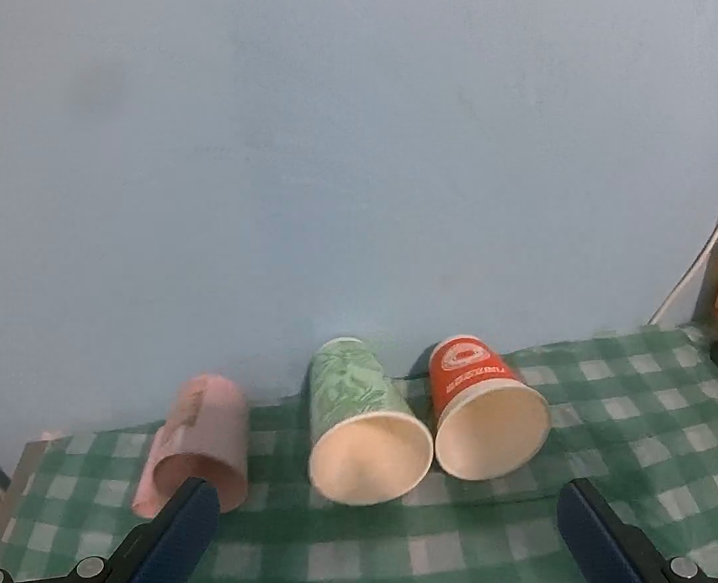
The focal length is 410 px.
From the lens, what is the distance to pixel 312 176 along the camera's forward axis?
294 millimetres

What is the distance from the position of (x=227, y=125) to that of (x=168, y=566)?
27.2 cm

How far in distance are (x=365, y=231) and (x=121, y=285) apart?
0.679 ft

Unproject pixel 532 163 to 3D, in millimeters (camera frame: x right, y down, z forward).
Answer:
(141, -112, 309)

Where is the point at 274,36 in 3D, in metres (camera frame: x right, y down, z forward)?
(-0.060, -0.180, 0.241)

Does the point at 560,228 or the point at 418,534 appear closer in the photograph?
the point at 418,534

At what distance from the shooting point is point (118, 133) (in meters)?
0.250

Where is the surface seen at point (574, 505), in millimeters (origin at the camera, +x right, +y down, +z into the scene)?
(56, 54, 85)

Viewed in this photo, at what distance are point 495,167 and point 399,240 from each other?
3.91 inches

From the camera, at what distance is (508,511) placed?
24.3 cm

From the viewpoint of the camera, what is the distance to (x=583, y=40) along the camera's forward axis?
0.848 ft

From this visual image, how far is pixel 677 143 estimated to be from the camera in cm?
30.7

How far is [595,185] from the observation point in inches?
12.76

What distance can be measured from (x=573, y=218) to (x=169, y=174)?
341mm

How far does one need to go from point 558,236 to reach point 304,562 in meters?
0.341

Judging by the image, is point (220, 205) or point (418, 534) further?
point (220, 205)

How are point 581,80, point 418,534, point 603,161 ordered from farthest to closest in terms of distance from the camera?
1. point 603,161
2. point 581,80
3. point 418,534

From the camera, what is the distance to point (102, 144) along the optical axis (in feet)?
0.824

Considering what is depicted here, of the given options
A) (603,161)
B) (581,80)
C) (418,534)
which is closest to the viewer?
(418,534)

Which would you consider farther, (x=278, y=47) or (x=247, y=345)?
(x=247, y=345)

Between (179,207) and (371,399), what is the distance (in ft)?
0.659

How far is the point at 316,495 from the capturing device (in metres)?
0.274

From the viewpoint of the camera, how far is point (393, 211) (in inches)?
12.43
